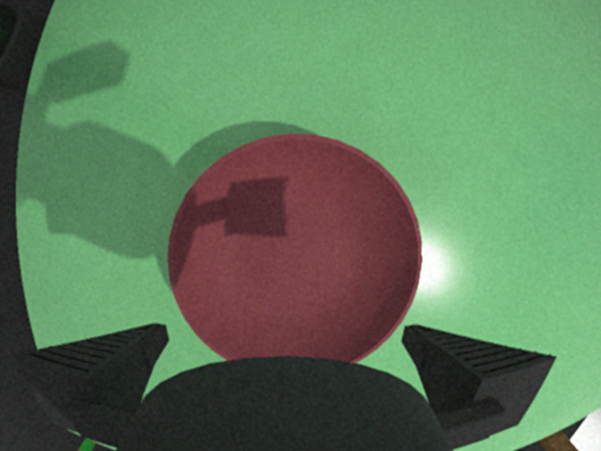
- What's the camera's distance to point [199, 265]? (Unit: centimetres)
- 16.3 cm
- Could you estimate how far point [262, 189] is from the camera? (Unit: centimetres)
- 16.7 cm
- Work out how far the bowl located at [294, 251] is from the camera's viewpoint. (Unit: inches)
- 7.0 in
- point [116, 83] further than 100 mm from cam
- yes
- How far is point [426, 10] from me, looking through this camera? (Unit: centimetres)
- 15.9 cm
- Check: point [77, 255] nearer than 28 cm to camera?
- yes
